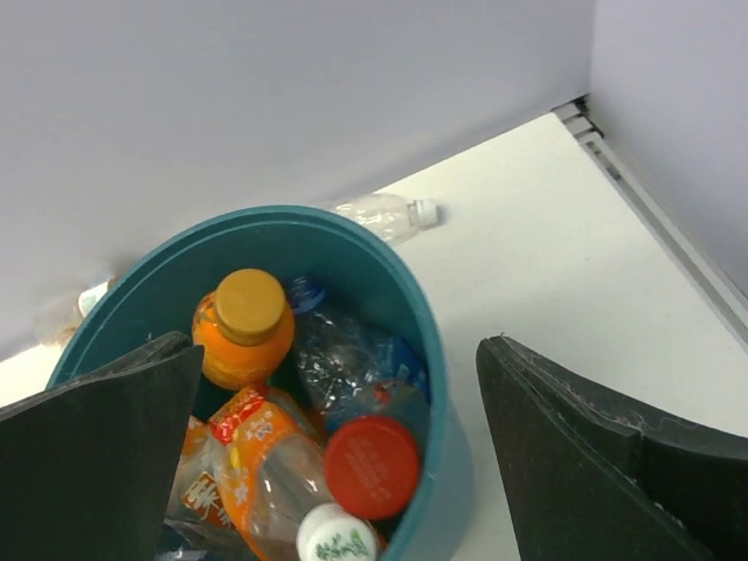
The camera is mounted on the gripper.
Q1. If the orange bottle at (242, 320) were turned to face toward the red cap at (373, 452), which way would it face in the image, right or left?
A1. Right

Q2. If I exchange the positions of the red cap at (373, 452) and the orange bottle at (242, 320), which way does the red cap at (373, 452) travel in this photo, right or left?
A2. Left

